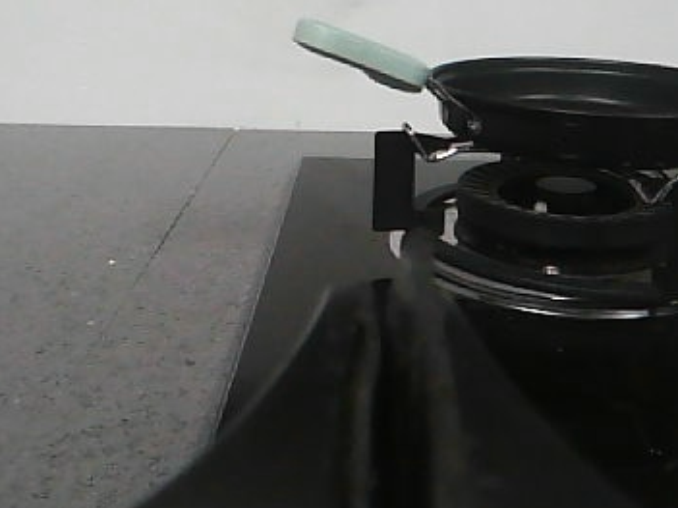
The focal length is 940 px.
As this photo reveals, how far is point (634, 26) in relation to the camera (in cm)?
70.8

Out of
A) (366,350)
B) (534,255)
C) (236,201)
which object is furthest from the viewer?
(236,201)

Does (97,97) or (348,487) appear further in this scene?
(97,97)

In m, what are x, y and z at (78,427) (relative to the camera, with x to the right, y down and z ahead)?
(-0.088, 0.058, 0.339)

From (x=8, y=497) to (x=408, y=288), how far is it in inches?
9.02

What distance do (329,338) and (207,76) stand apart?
0.66 metres

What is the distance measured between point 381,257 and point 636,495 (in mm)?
209

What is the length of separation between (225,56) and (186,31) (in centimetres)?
3.5

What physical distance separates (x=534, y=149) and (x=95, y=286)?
211 mm

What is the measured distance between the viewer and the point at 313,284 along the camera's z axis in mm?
446

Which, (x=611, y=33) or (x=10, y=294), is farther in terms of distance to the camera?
(x=611, y=33)

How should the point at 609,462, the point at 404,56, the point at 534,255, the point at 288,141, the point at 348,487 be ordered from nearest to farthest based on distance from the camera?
the point at 348,487 < the point at 609,462 < the point at 404,56 < the point at 534,255 < the point at 288,141

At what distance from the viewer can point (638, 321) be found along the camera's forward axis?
0.40m

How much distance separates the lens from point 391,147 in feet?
1.47

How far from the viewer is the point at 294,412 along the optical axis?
85 mm

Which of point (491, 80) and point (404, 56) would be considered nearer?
point (404, 56)

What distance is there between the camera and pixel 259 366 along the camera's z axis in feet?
1.22

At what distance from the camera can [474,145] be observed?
428 millimetres

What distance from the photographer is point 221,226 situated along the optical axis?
530 millimetres

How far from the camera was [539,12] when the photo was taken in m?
0.71

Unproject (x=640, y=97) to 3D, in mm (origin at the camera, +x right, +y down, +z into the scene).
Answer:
(167, -86, 511)

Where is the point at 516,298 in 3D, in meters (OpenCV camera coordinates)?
(0.077, 0.019, 0.409)

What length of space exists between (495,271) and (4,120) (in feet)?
1.60
